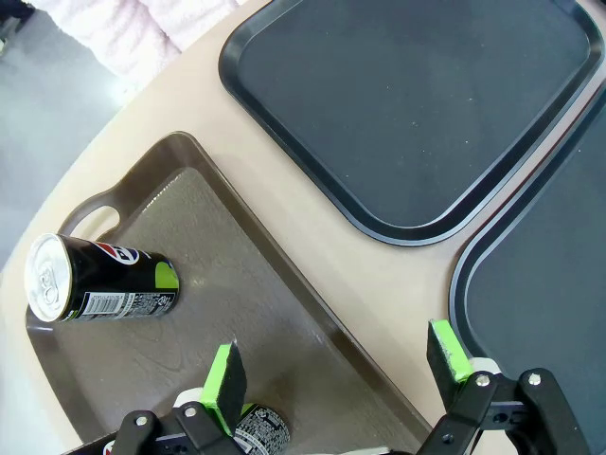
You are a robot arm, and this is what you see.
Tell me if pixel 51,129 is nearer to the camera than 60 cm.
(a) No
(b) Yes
(a) No

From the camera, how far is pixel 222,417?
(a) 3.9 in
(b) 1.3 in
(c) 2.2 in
(a) 3.9 in

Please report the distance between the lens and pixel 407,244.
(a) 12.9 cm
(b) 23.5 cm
(b) 23.5 cm

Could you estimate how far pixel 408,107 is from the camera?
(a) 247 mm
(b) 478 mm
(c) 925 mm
(a) 247 mm

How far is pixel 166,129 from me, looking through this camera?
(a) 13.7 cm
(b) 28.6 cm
(b) 28.6 cm

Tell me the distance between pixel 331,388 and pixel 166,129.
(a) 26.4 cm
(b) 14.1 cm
(a) 26.4 cm

